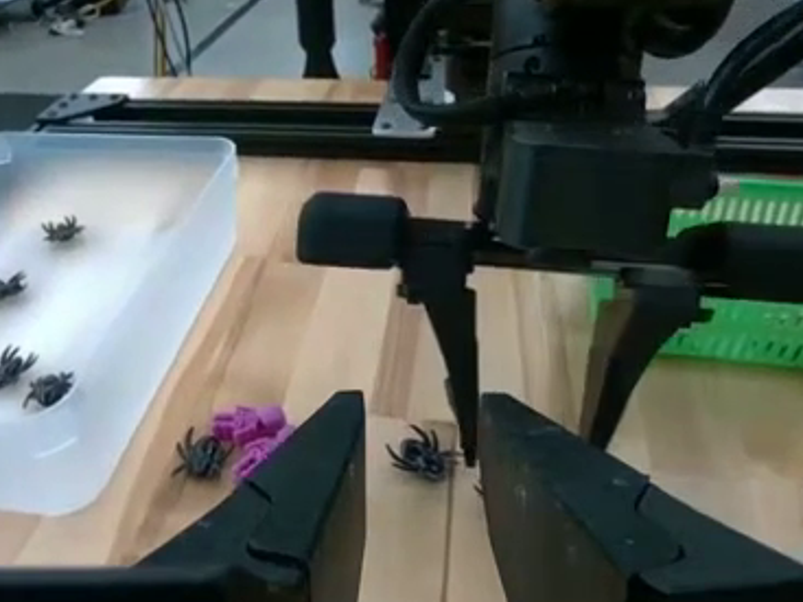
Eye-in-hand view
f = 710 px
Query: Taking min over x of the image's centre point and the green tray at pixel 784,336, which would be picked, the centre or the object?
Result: the centre
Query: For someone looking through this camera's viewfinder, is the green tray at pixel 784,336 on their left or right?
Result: right
